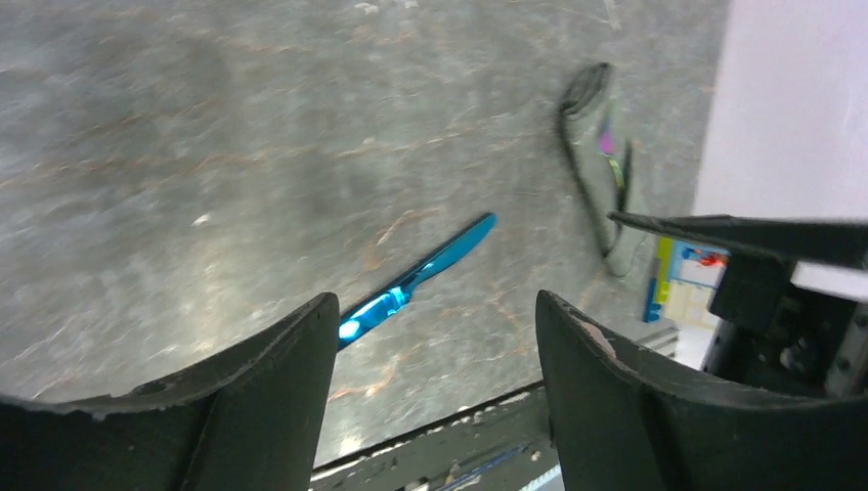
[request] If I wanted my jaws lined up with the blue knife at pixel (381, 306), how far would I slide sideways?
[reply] left by 0.037 m
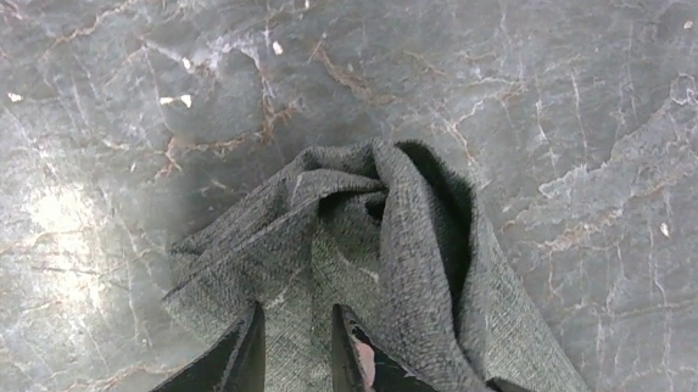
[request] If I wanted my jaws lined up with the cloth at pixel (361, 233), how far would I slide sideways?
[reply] right by 0.019 m
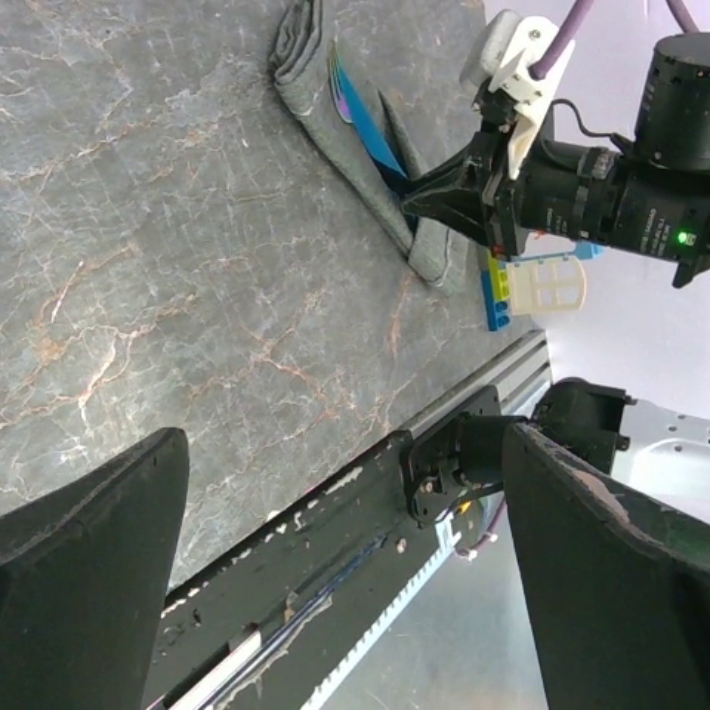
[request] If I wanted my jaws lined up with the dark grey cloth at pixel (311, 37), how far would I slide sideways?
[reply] left by 0.020 m
